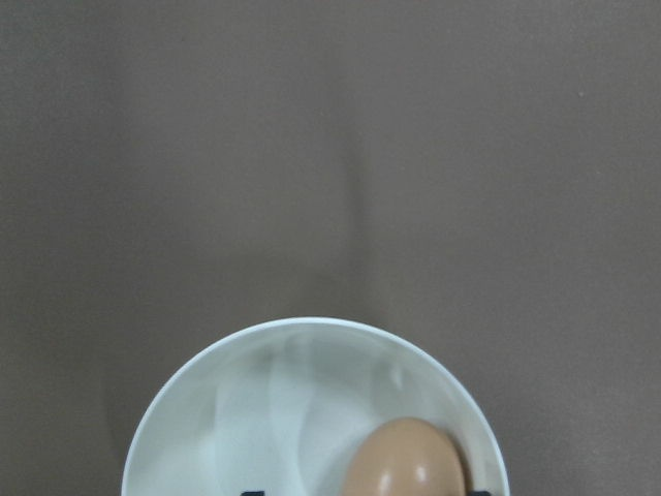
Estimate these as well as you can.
1. Could you estimate how far pixel <137, 109> is from the camera? I need it in centimetres. Roughly is fine.
about 20 cm
2. Tell me how far into the scene pixel <336, 409> sits, measured from the camera. I need it in centimetres. Roughly is fine.
about 19 cm
3. Range to pixel <218, 336>? I need it in centimetres. Roughly is fine.
about 20 cm
